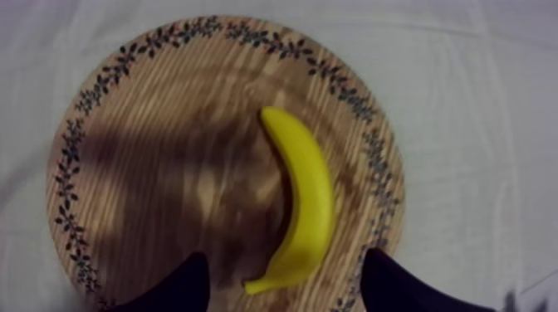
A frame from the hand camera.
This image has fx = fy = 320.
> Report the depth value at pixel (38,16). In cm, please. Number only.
27.9
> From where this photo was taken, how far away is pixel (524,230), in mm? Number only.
343
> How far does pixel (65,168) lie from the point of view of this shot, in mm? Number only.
256
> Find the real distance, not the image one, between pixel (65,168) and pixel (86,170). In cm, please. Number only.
2.4
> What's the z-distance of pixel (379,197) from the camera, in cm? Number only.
28.8
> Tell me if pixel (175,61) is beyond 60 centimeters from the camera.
no
